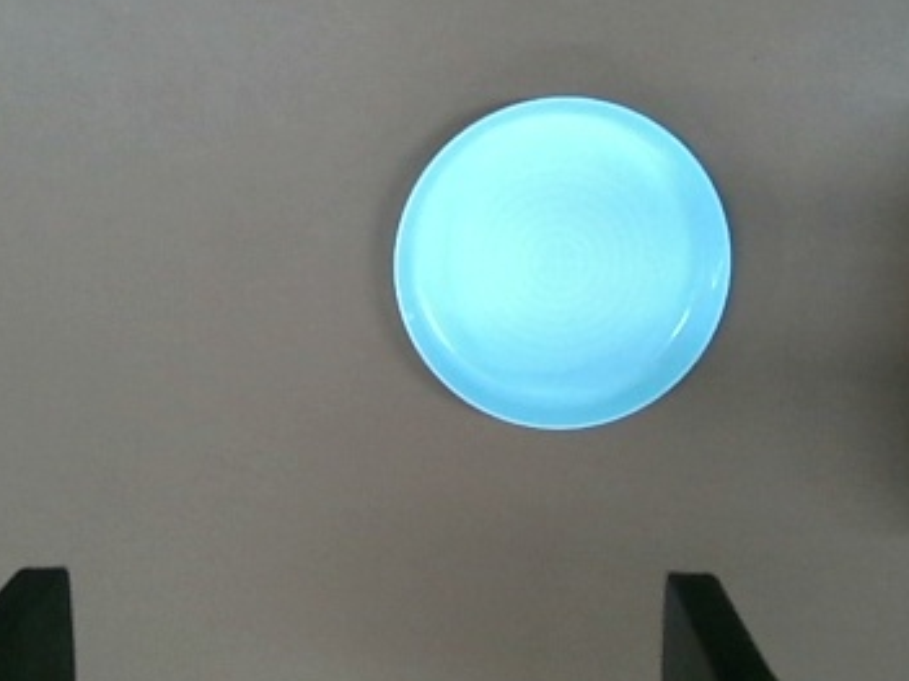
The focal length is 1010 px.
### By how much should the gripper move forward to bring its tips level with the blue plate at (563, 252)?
40.8 centimetres.

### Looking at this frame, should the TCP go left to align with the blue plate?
No.

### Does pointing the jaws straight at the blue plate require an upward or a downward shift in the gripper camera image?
Up.

